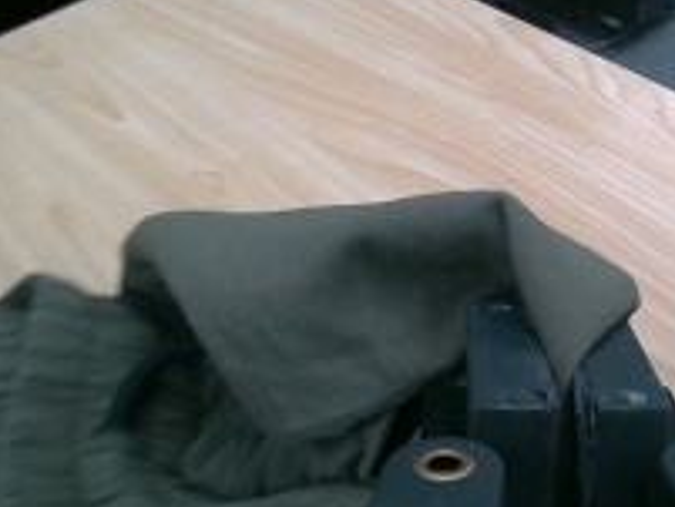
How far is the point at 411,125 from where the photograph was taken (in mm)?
355

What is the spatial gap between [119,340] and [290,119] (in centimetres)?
17.2

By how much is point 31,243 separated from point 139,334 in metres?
0.132

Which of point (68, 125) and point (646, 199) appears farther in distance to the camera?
point (68, 125)

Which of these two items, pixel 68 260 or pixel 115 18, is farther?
pixel 115 18

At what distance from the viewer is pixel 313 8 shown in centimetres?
44.7

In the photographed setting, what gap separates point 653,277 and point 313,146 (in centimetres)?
17.1

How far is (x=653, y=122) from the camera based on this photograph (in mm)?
326

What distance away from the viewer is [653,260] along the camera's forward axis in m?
0.272

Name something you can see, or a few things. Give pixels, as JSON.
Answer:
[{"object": "cloth", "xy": [441, 283]}]

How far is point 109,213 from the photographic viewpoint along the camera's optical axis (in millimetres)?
352

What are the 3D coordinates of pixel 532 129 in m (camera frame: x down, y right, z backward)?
(-0.059, 0.092, -0.338)

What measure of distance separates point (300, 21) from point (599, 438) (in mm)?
398

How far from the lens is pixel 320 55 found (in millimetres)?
411

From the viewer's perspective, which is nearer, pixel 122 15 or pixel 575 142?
pixel 575 142

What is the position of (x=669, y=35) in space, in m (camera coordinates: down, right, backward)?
(-0.475, 0.714, -1.502)

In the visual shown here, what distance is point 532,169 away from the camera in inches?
12.57

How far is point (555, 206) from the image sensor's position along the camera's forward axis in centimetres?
30.2
